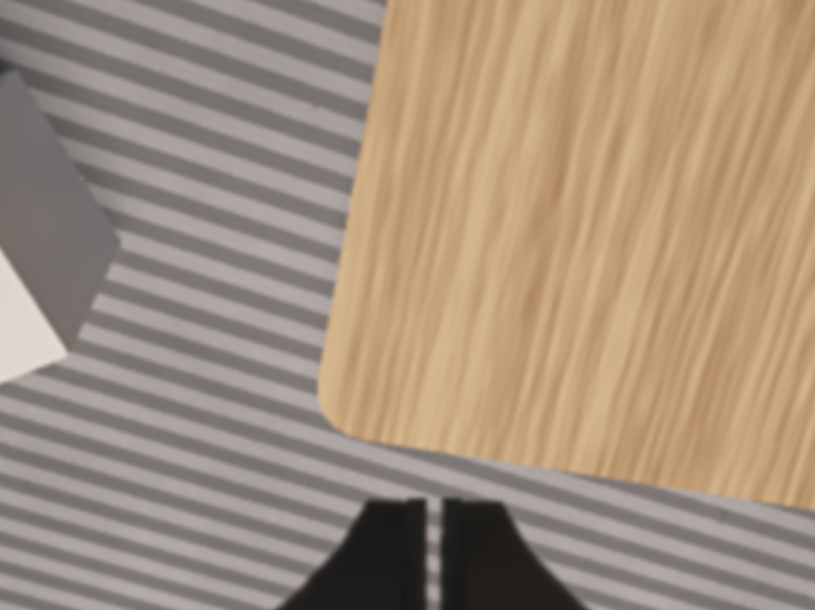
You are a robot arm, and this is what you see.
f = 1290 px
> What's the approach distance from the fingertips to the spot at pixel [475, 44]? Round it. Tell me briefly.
Close to 18 cm.
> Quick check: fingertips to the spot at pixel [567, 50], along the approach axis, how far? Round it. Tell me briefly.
About 18 cm, forward only.
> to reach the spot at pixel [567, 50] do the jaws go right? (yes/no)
yes
